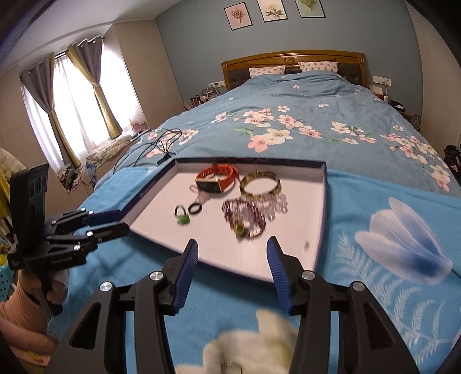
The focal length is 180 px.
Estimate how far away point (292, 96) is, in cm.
99.6
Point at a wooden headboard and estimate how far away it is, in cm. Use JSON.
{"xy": [241, 76], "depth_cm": 183.9}
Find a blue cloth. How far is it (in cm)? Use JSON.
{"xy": [223, 301], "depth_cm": 15.4}
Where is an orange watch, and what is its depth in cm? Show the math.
Location: (209, 185)
Endpoints: (198, 189), (235, 168)
Apparent span = √((235 - 198)² + (189 - 168)²) = 43 px
True span ≈ 7.1 cm
Depth = focal length · true span / apparent span = 180 · 7.1 / 43 = 29.7 cm
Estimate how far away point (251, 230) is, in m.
0.212
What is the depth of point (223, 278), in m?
0.174
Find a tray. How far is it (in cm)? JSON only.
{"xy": [298, 230], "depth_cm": 19.4}
